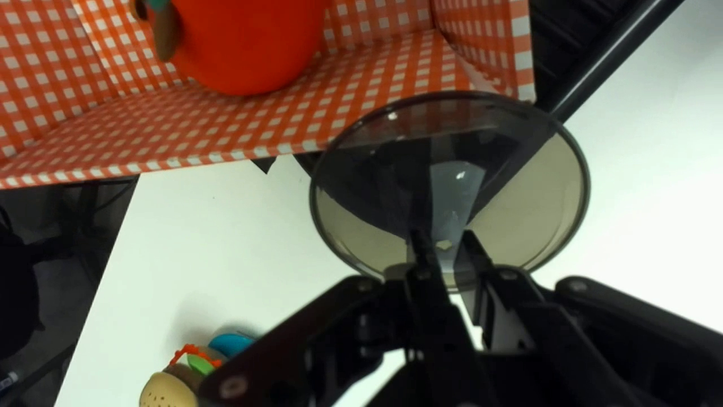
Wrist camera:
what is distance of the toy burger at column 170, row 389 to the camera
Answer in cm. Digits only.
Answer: 33.7
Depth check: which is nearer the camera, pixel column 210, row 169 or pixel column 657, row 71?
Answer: pixel column 657, row 71
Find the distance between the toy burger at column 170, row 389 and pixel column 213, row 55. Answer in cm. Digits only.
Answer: 27.5
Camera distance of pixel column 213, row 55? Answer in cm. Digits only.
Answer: 19.7
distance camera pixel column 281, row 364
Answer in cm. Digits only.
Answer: 9.0
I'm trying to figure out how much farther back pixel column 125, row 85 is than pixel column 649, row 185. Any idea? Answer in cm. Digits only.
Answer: 5.0
